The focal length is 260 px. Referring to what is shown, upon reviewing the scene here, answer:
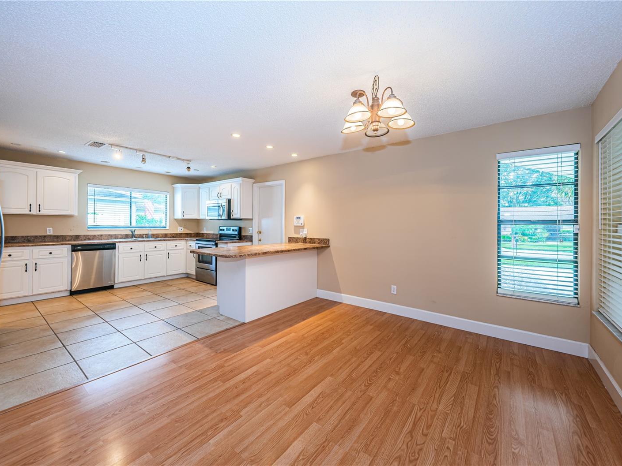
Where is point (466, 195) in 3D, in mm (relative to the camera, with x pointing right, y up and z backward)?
(1915, 467, -3194)

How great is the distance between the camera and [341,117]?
291cm

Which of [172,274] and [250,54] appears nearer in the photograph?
[250,54]

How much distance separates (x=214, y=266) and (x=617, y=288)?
560 centimetres

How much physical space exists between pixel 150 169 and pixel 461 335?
6400 mm

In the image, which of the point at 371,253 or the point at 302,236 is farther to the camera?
the point at 302,236

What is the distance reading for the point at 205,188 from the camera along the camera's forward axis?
20.7ft

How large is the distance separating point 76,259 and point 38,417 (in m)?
3.80

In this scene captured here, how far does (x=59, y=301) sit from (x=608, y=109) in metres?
7.25

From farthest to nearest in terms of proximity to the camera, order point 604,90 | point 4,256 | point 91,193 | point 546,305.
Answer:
point 91,193, point 4,256, point 546,305, point 604,90

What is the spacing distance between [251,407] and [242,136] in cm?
309

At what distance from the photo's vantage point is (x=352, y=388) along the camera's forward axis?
2.11m

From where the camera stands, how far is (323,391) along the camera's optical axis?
2061 mm

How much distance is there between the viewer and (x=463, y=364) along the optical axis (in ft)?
8.02

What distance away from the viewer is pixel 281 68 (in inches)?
79.4

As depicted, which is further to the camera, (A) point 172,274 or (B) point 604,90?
(A) point 172,274

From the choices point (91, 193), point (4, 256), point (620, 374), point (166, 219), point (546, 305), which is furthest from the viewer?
point (166, 219)

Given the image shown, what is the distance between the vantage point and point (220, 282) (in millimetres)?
3772

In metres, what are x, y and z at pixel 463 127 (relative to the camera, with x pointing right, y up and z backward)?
(1.84, 1.28, -3.14)

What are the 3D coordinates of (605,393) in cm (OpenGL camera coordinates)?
(227, -124, -199)

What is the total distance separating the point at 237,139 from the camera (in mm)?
3695

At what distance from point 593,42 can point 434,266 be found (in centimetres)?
244

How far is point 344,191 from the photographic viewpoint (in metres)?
4.28
